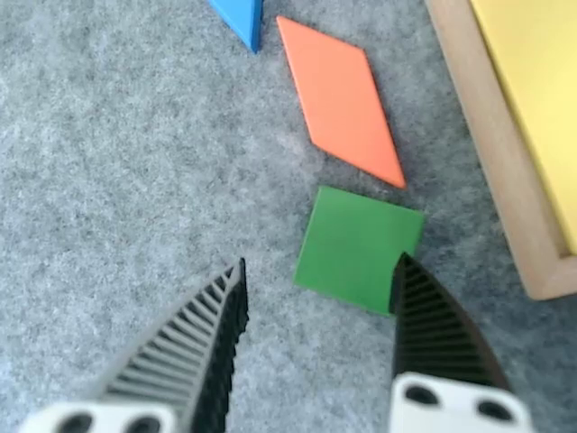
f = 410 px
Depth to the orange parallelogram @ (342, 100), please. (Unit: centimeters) I'd estimate 13.7 centimeters.
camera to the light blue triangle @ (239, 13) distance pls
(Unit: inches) Roughly 5.9 inches from the viewpoint.
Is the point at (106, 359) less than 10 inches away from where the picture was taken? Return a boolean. true
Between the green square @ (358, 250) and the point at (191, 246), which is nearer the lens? It's the green square @ (358, 250).
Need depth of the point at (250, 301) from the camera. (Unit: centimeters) Looks like 15.4 centimeters.
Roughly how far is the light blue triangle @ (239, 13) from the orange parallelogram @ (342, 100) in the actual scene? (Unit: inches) Around 2.0 inches, point to point.
